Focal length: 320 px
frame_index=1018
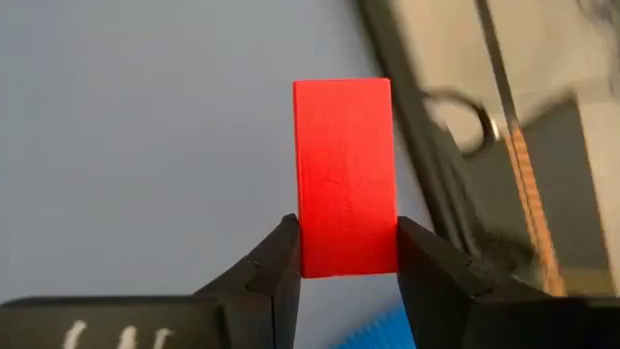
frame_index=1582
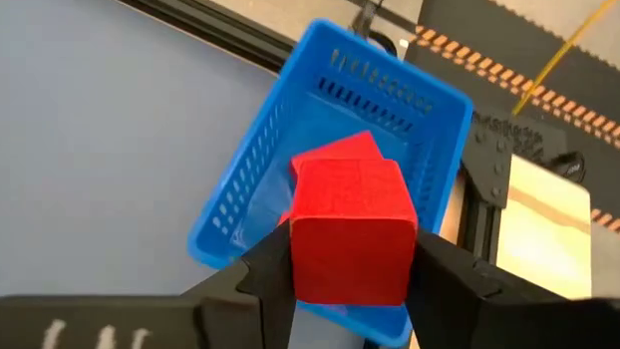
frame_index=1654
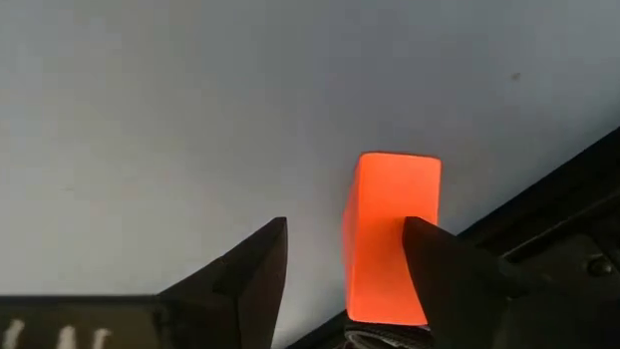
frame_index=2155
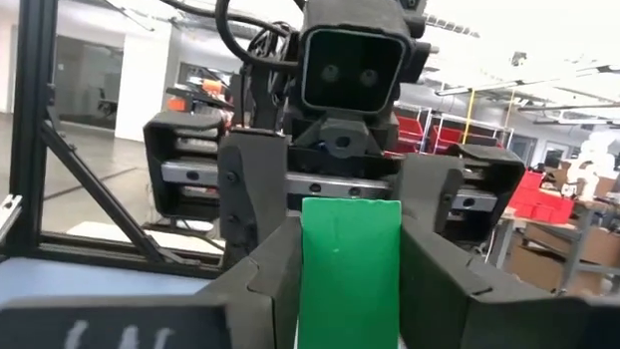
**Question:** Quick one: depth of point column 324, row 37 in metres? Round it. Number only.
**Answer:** 0.14

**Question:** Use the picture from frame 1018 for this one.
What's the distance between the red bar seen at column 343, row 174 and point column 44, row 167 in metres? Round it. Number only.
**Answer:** 0.16

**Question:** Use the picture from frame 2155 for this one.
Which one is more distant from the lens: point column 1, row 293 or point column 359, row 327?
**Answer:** point column 1, row 293

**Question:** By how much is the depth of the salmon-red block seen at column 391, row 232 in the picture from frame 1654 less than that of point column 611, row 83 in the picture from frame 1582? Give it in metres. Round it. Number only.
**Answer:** 1.66

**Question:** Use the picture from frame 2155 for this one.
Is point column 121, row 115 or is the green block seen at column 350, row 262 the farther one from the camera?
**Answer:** point column 121, row 115

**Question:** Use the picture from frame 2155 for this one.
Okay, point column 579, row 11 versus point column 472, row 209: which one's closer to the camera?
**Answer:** point column 472, row 209

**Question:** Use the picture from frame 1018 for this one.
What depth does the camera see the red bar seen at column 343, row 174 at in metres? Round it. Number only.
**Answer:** 0.09

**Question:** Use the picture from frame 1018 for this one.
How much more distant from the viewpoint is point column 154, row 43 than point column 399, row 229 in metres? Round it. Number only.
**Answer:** 0.08

